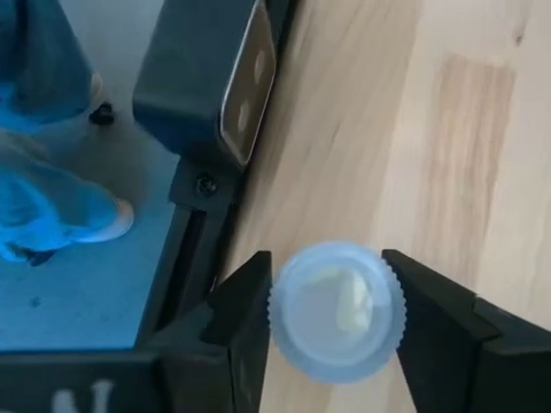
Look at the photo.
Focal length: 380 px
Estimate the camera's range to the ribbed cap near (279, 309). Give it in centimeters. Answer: 8.4 centimeters.
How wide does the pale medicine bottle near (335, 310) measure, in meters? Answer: 0.031 meters.
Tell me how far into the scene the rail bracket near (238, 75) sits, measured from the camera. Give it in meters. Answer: 0.104 meters.
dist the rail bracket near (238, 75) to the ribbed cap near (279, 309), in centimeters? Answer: 6.4 centimeters.
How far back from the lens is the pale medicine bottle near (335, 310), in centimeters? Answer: 8.2 centimeters.
